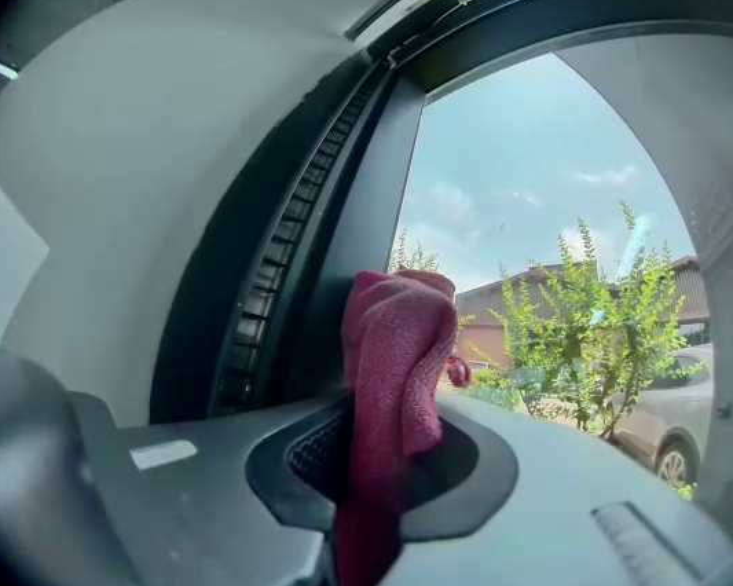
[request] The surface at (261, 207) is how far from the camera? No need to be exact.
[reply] approx. 5 inches
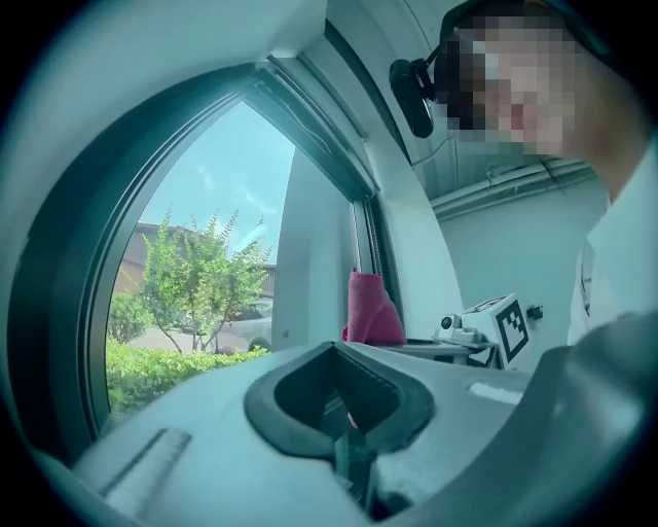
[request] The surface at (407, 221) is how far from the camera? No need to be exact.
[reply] approx. 26 inches
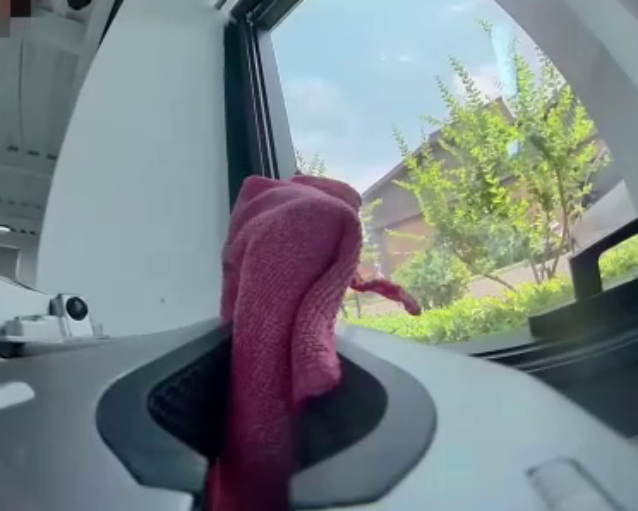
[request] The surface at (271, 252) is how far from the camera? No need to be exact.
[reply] approx. 4 inches
